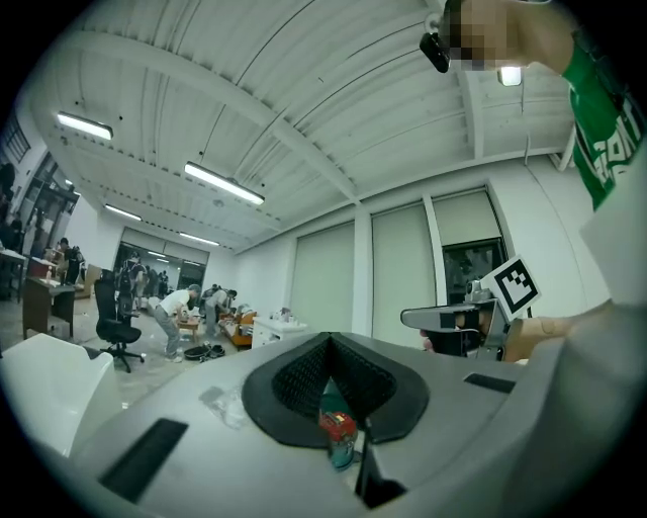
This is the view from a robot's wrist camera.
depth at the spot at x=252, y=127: 1.28 meters
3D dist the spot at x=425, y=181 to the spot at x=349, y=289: 1.85 meters
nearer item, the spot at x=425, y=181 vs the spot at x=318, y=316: the spot at x=425, y=181
